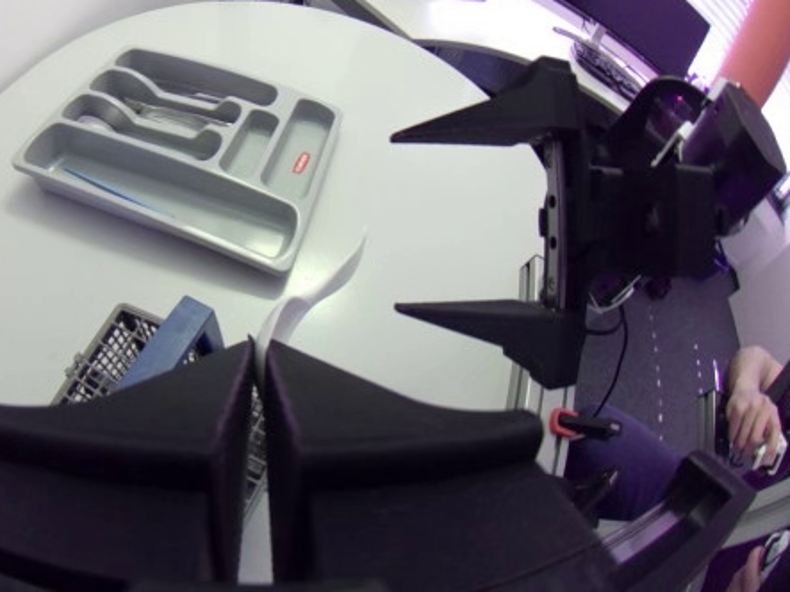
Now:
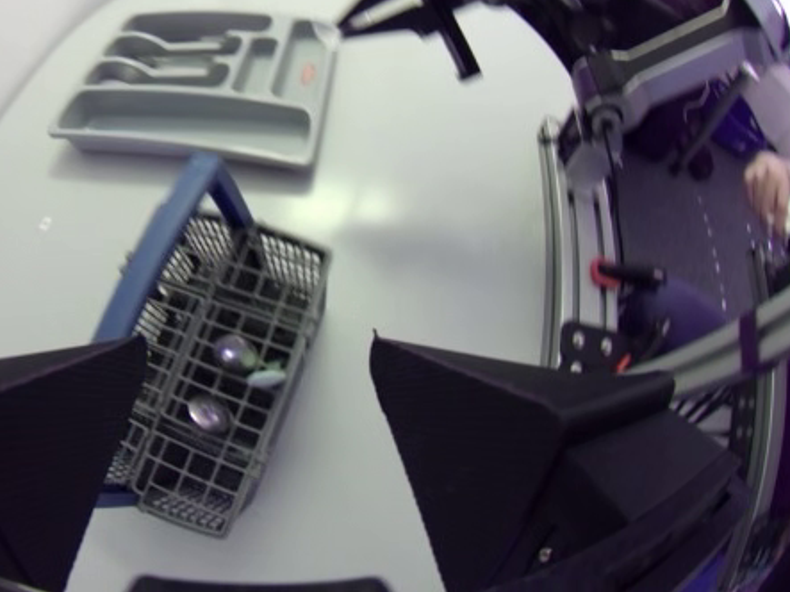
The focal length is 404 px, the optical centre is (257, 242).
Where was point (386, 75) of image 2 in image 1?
[381, 179]
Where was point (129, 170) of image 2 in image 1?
[90, 227]
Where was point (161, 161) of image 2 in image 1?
[125, 224]
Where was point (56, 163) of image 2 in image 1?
[12, 196]
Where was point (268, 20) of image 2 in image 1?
[273, 92]
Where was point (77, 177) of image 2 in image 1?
[32, 218]
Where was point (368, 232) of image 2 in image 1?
[331, 354]
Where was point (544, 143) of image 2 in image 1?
[528, 280]
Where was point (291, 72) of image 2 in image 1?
[284, 156]
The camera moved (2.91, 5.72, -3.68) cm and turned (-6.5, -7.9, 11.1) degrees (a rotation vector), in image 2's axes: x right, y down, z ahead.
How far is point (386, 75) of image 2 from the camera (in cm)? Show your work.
In image 1: (381, 179)
Lens distortion: too large to triangulate
Depth by eye: about 52.2 cm
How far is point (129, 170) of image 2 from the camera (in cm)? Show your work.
In image 1: (90, 227)
Lens distortion: too large to triangulate
Depth by eye: about 50.5 cm
